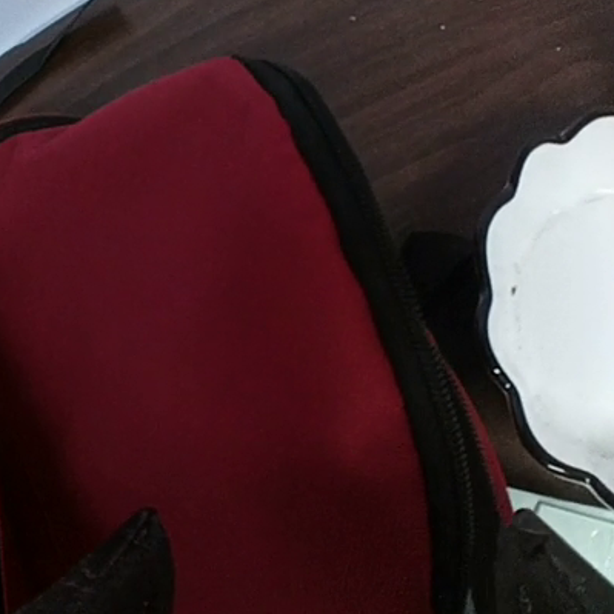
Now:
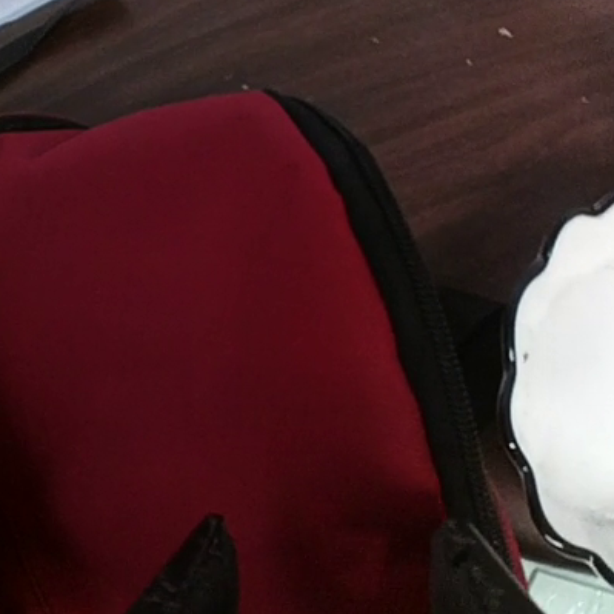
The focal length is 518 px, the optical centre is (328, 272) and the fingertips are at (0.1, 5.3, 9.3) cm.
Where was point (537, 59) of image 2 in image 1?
[510, 17]
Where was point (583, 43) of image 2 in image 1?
out of view
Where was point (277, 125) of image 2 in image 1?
[242, 87]
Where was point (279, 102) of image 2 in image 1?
[244, 65]
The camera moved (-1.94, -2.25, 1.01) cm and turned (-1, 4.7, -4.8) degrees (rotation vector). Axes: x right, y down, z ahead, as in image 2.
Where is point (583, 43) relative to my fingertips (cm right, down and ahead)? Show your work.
In image 1: out of view, so can't triangulate
Estimated depth: about 23.6 cm
Right of the camera: about 13.7 cm
Down from the camera: about -12.2 cm
From the fingertips = (right, down, depth) - fingertips = (13.7, -12.2, 23.6) - (0.1, 5.3, 9.3) = (13.6, -17.5, 14.3) cm
Is that point where the fingertips would close? no
